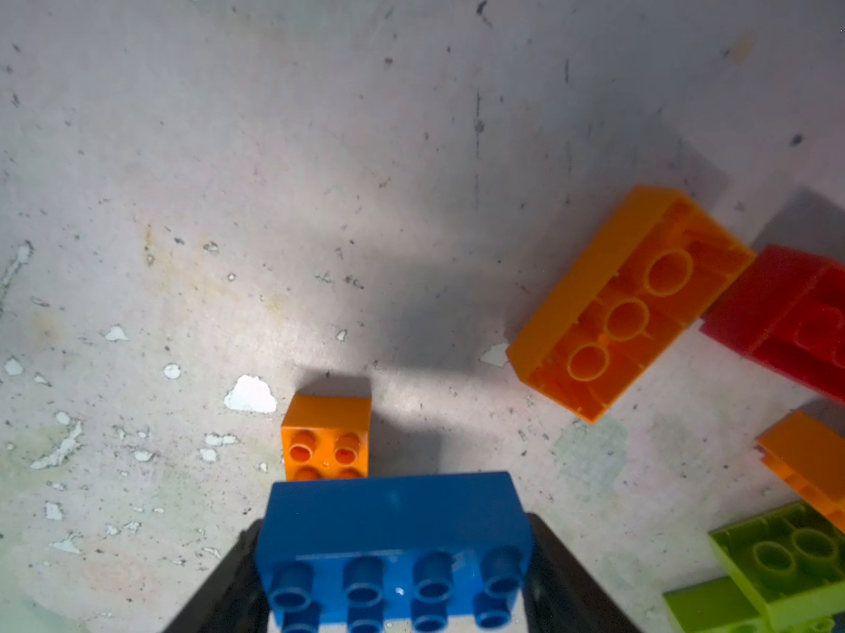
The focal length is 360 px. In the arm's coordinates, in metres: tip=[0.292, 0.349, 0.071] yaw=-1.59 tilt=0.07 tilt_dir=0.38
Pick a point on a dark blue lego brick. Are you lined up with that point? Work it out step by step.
Dark blue lego brick: pixel (373, 550)
Where the gripper would land: (389, 530)
Offset right in the image: about -0.003 m
Offset up in the image: about 0.011 m (measured in the arm's xy plane; from this camera angle, the point appears below the landing spot)
Image right, in the arm's axes = (cos(yaw), sin(yaw)) = (cos(-1.59), sin(-1.59)) = (-0.019, -1.000)
Image up, in the arm's axes = (-sin(yaw), cos(yaw)) = (1.000, -0.019)
Move = offset right * image right + offset up * image up = -0.003 * (-0.019, -1.000) + 0.011 * (1.000, -0.019) = (0.011, 0.003) m
New position = tip + move = (0.292, 0.349) + (0.011, 0.003) = (0.303, 0.352) m
Distance to move = sqrt(0.011^2 + 0.003^2) = 0.011 m
Lined up (within 0.02 m)? 0.011 < 0.02, so yes
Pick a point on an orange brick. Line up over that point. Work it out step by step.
Orange brick: pixel (327, 425)
Where the gripper would land: (389, 530)
Offset right in the image: about -0.024 m
Offset up in the image: about 0.003 m
Image right, in the arm's axes = (cos(yaw), sin(yaw)) = (cos(-1.59), sin(-1.59)) = (-0.019, -1.000)
Image up, in the arm's axes = (-sin(yaw), cos(yaw)) = (1.000, -0.019)
Move = offset right * image right + offset up * image up = -0.024 * (-0.019, -1.000) + 0.003 * (1.000, -0.019) = (0.003, 0.024) m
New position = tip + move = (0.292, 0.349) + (0.003, 0.024) = (0.295, 0.373) m
Distance to move = sqrt(0.003^2 + 0.024^2) = 0.024 m
Lined up to begin with (within 0.02 m)? 0.024 >= 0.02, so no
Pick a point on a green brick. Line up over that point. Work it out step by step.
Green brick: pixel (802, 572)
Where the gripper would land: (389, 530)
Offset right in the image: about 0.180 m
Offset up in the image: about -0.070 m
Image right, in the arm's axes = (cos(yaw), sin(yaw)) = (cos(-1.59), sin(-1.59)) = (-0.019, -1.000)
Image up, in the arm's axes = (-sin(yaw), cos(yaw)) = (1.000, -0.019)
Move = offset right * image right + offset up * image up = 0.180 * (-0.019, -1.000) + (-0.070) * (1.000, -0.019) = (-0.073, -0.179) m
New position = tip + move = (0.292, 0.349) + (-0.073, -0.179) = (0.219, 0.170) m
Distance to move = sqrt((-0.073)^2 + (-0.179)^2) = 0.193 m
Lined up to begin with (within 0.02 m)? 0.193 >= 0.02, so no
